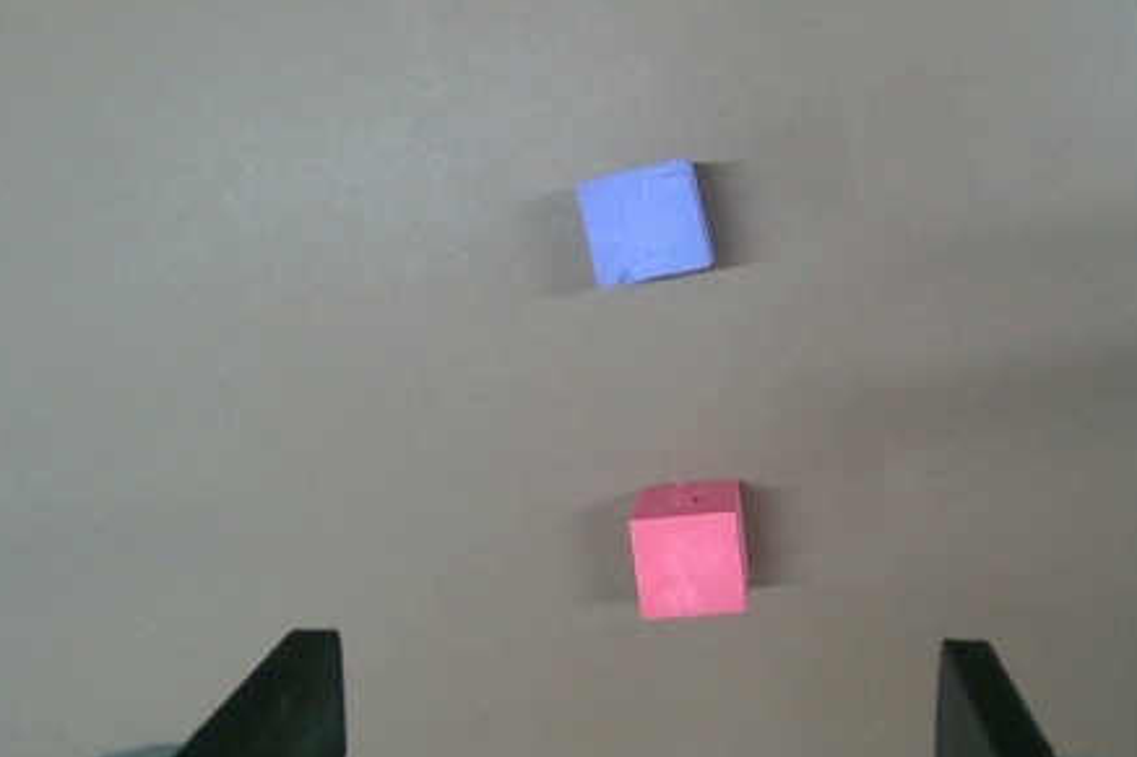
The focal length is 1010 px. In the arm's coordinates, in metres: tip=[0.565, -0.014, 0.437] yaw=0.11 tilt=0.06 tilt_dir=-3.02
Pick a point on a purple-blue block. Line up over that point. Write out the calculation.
Purple-blue block: at (641, 214)
Where the gripper would land: (730, 352)
Offset right in the image ~ -0.044 m
Offset up in the image ~ 0.083 m
Image right, in the arm's axes = (cos(yaw), sin(yaw)) = (cos(0.11), sin(0.11)) = (0.994, 0.110)
Image up, in the arm's axes = (-sin(yaw), cos(yaw)) = (-0.110, 0.994)
Move = offset right * image right + offset up * image up = -0.044 * (0.994, 0.110) + 0.083 * (-0.110, 0.994) = (-0.053, 0.078) m
Target = tip + move = (0.565, -0.014) + (-0.053, 0.078) = (0.512, 0.064) m
Distance to move = sqrt((-0.053)**2 + 0.078**2) = 0.094 m
Lined up already (within 0.02 m)? 0.094 >= 0.02, so no
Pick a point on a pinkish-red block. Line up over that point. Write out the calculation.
Pinkish-red block: at (688, 526)
Where the gripper would land: (730, 352)
Offset right in the image ~ -0.024 m
Offset up in the image ~ -0.090 m
Image right, in the arm's axes = (cos(yaw), sin(yaw)) = (cos(0.11), sin(0.11)) = (0.994, 0.110)
Image up, in the arm's axes = (-sin(yaw), cos(yaw)) = (-0.110, 0.994)
Move = offset right * image right + offset up * image up = -0.024 * (0.994, 0.110) + (-0.090) * (-0.110, 0.994) = (-0.014, -0.092) m
Target = tip + move = (0.565, -0.014) + (-0.014, -0.092) = (0.551, -0.106) m
Distance to move = sqrt((-0.014)**2 + (-0.092)**2) = 0.093 m
Lined up already (within 0.02 m)? 0.093 >= 0.02, so no
